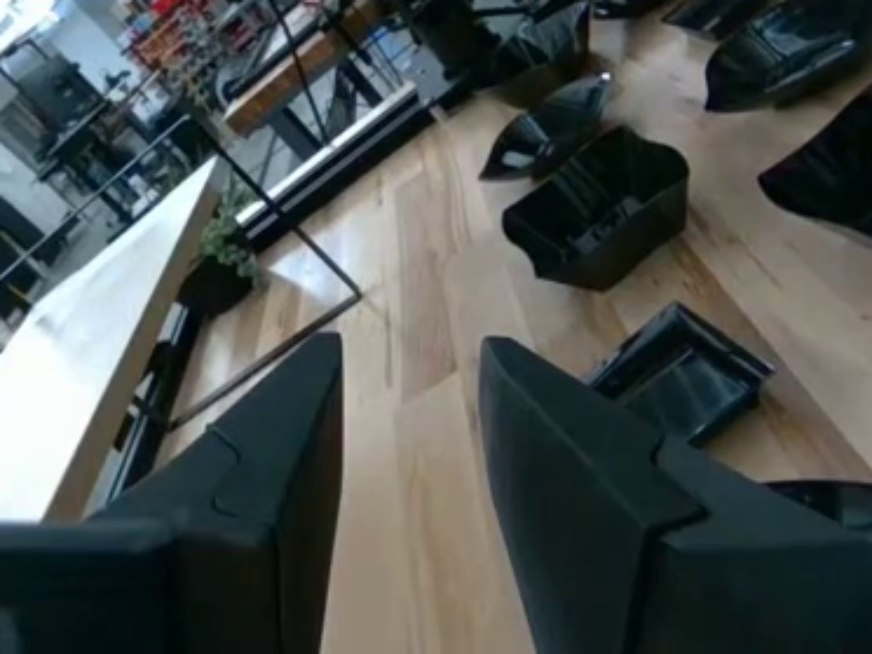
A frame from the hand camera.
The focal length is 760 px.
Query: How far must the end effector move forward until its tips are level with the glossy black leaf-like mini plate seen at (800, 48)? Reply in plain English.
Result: It's 33.2 centimetres.
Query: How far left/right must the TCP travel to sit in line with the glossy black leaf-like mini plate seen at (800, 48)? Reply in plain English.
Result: 23.5 centimetres to the right, roughly.
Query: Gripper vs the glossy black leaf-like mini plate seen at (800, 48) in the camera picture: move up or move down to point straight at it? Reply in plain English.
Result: Up, in the camera frame.
